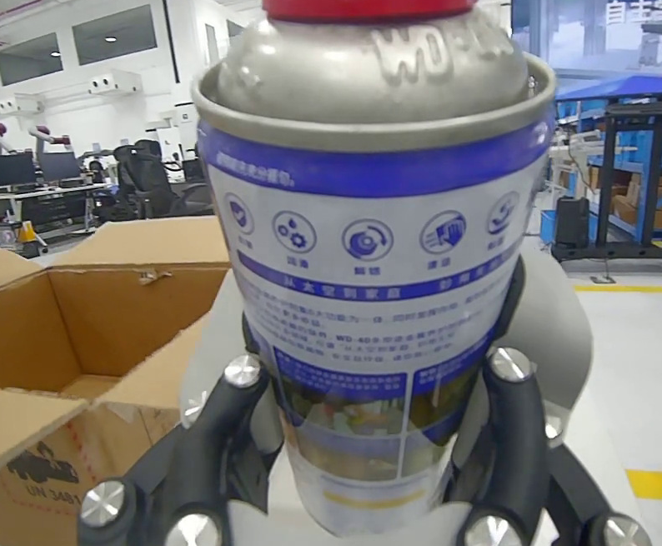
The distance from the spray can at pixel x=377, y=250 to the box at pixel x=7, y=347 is 55 cm.
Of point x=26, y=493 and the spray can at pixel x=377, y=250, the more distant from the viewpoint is point x=26, y=493.
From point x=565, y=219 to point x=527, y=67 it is 272 cm.
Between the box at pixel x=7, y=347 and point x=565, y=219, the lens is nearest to the box at pixel x=7, y=347.
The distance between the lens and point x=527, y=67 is 7 cm.
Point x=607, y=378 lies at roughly 143 cm from the camera.
